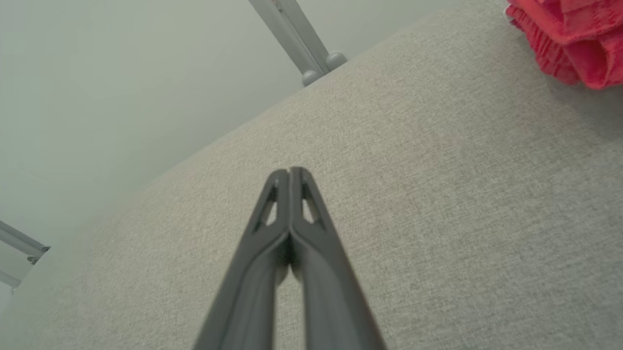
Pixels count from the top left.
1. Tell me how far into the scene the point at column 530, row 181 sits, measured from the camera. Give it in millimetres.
The point at column 530, row 181 appears at a camera distance of 195 millimetres.
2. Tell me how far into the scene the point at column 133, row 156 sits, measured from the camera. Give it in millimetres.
The point at column 133, row 156 appears at a camera distance of 815 millimetres.
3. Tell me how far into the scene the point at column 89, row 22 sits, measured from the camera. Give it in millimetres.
The point at column 89, row 22 appears at a camera distance of 612 millimetres.
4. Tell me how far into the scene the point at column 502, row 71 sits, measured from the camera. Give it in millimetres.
The point at column 502, row 71 appears at a camera distance of 251 millimetres.
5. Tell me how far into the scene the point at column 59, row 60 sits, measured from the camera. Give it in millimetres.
The point at column 59, row 60 appears at a camera distance of 648 millimetres.
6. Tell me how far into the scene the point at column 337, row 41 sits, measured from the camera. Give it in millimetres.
The point at column 337, row 41 appears at a camera distance of 709 millimetres.
